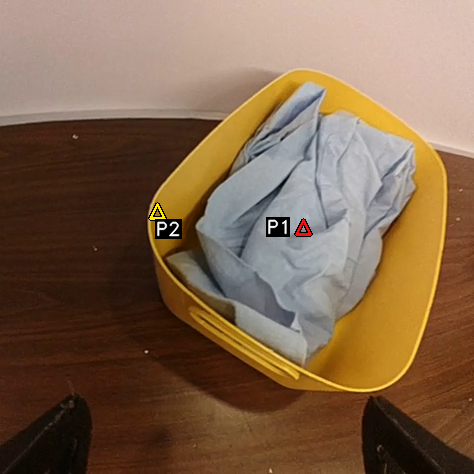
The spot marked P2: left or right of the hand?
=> Left.
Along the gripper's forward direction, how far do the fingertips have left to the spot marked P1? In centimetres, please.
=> Around 22.5 cm.
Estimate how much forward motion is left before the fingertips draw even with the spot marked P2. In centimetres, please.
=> Around 14.3 cm.
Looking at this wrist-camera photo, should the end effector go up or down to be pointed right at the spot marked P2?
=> Up.
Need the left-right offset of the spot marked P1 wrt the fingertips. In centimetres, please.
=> Right by 7.3 cm.
